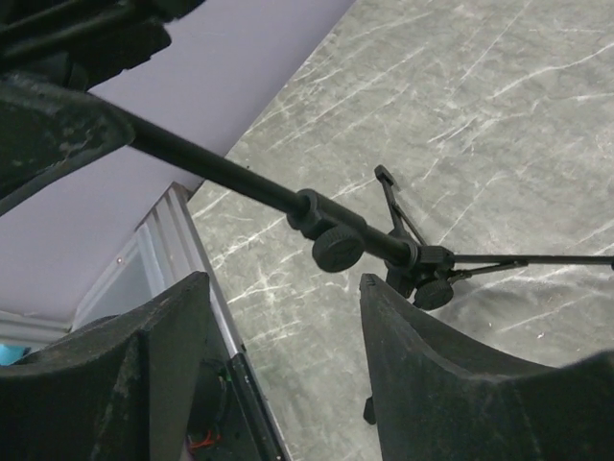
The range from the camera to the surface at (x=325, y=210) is 197 mm.
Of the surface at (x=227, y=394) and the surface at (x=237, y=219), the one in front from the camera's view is the surface at (x=227, y=394).
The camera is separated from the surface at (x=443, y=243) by 312 mm.
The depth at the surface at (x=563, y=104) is 291 mm.
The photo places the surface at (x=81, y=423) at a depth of 62 mm.
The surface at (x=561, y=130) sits 286 mm from the camera.
